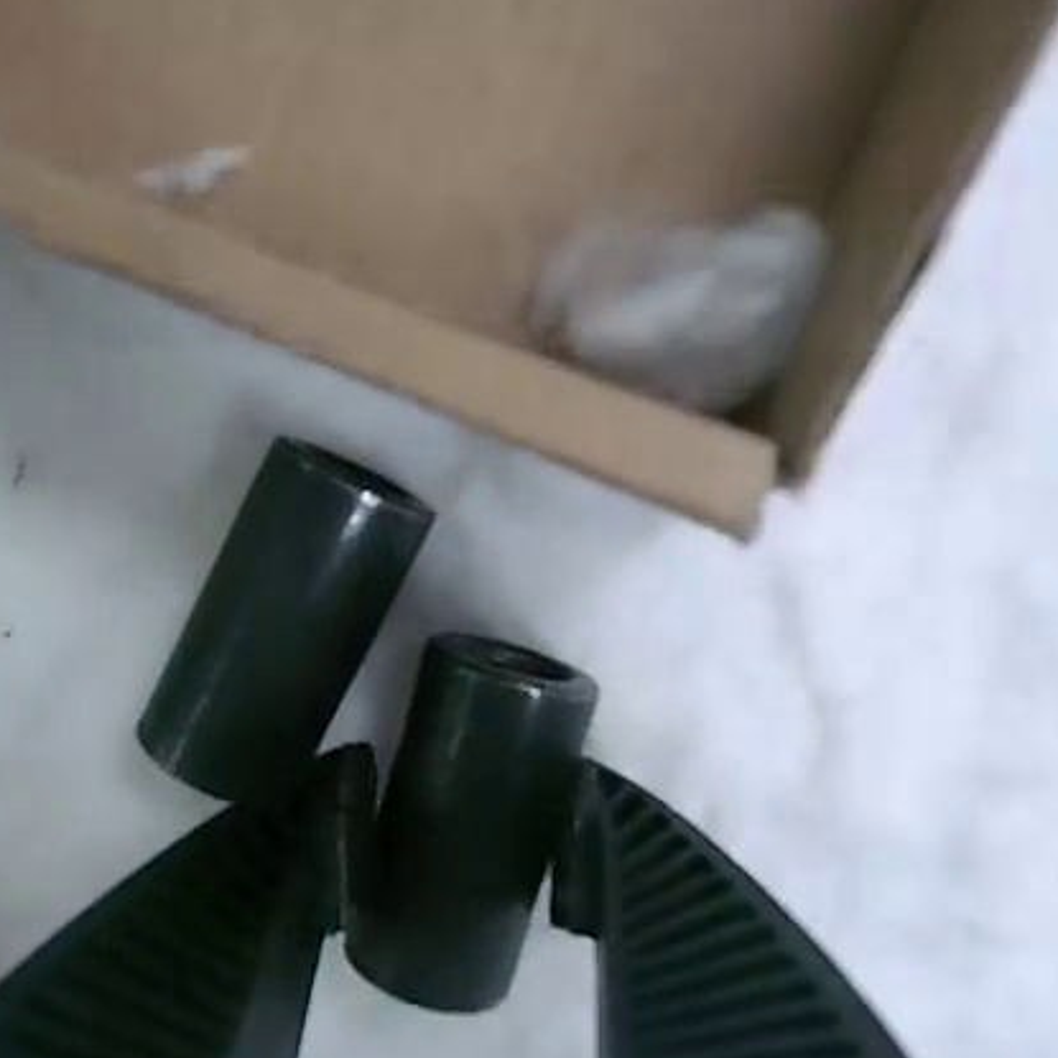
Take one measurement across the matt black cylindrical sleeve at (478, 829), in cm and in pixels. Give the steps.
True size ≈ 1.9 cm
Edges: (381, 796), (554, 856)
Size in pixels = √((554 - 381)² + (856 - 796)²) = 183 px
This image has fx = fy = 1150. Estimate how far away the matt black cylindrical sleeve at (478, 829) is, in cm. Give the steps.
Depth = focal length · true size / size in pixels = 1150 · 1.9 / 183 = 11.9 cm
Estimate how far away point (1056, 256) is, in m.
0.12
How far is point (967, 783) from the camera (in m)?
0.13
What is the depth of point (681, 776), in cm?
13.5
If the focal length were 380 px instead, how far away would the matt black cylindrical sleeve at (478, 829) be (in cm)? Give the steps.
Depth = focal length · true size / size in pixels = 380 · 1.9 / 183 = 3.9 cm
